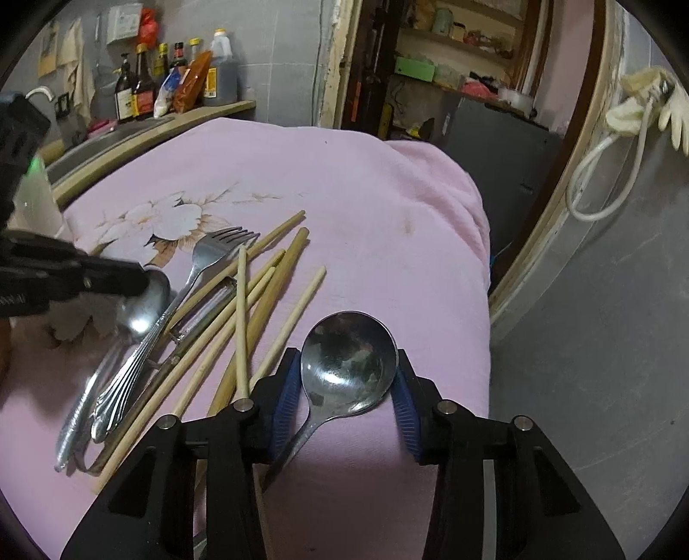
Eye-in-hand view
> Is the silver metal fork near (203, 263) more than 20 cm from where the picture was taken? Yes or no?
no
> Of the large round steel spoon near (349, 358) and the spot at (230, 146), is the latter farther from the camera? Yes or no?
yes
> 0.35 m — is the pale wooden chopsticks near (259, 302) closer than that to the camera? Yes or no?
yes
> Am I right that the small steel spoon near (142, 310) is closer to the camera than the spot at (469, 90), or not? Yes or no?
yes
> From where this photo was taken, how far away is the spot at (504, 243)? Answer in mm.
That's 1026 mm.
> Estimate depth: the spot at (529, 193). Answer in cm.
It's 85.1 cm away.
